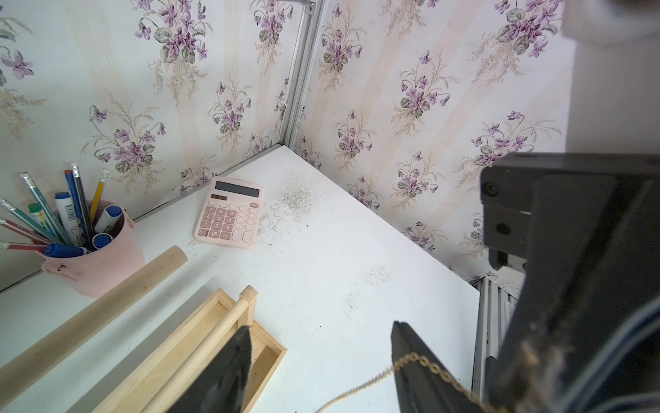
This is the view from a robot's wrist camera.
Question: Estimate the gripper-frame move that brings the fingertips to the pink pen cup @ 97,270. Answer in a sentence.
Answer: Measured from the fingertips in the gripper's frame, the pink pen cup @ 97,270 lies 31 cm to the left, 13 cm down and 18 cm forward.

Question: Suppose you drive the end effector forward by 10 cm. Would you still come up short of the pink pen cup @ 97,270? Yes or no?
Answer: Yes.

